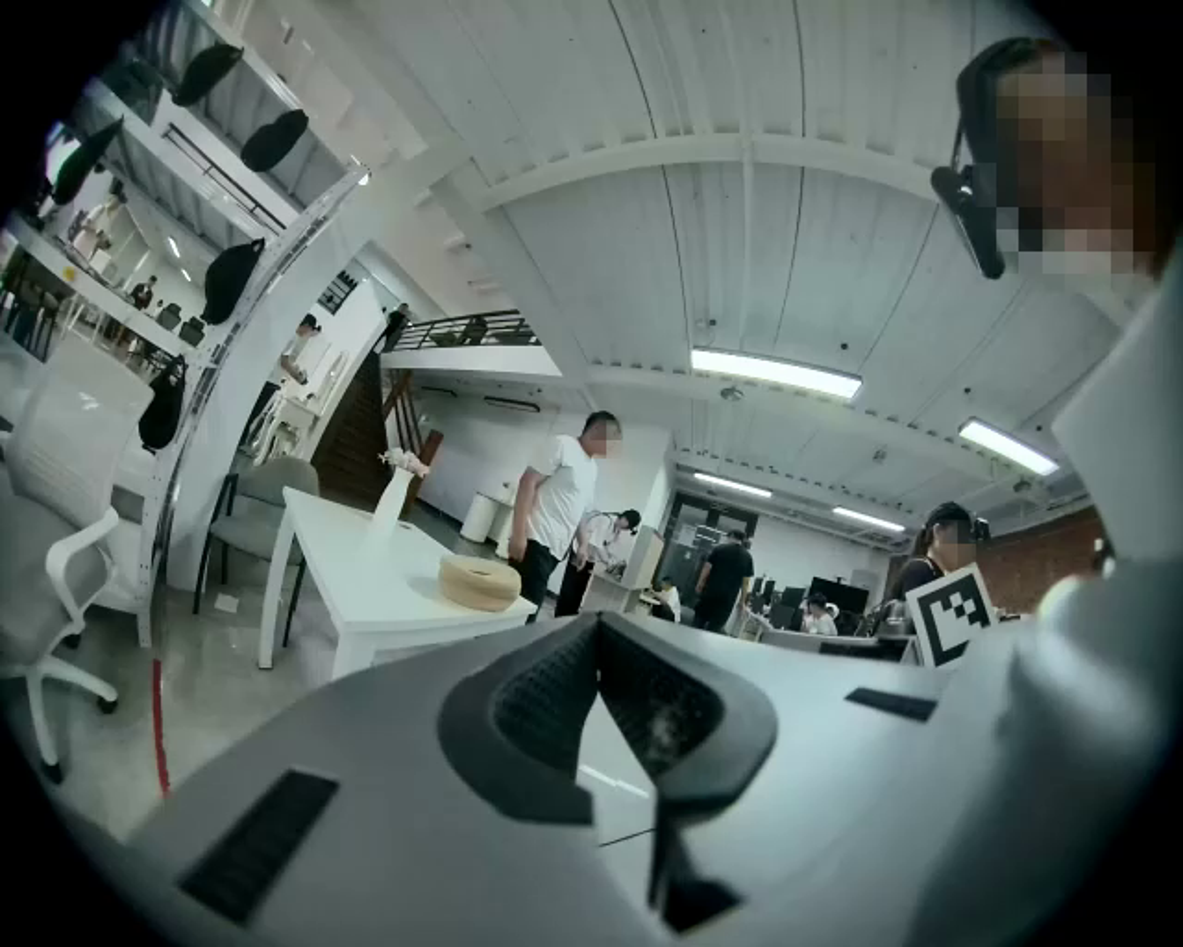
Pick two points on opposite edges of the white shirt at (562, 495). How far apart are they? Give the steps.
Physical span ≈ 68.2 cm
Edges: (558, 557), (566, 435)
Span in the image = √((566 - 558)² + (557 - 435)²) = 122 px
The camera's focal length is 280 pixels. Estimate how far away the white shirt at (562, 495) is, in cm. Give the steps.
Depth = focal length × physical span / span in the image = 280 × 68.2 / 122 = 156.5 cm
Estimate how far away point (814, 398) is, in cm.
208.8
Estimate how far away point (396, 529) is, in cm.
96.1
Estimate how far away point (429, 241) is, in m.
4.57
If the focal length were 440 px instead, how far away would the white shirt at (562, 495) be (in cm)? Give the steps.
Depth = focal length × physical span / span in the image = 440 × 68.2 / 122 = 246.0 cm
